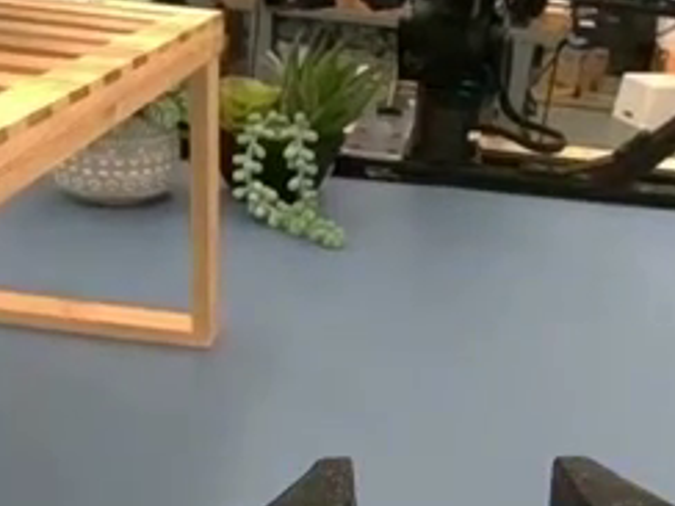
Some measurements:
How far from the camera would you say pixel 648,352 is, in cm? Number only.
52.8

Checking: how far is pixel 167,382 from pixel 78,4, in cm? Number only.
18.9

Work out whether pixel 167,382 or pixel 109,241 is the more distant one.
pixel 109,241

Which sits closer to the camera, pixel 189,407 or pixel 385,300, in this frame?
pixel 189,407

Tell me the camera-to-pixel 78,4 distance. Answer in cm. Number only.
43.0

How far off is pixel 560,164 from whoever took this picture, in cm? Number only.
81.6

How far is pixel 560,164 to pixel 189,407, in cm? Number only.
48.6

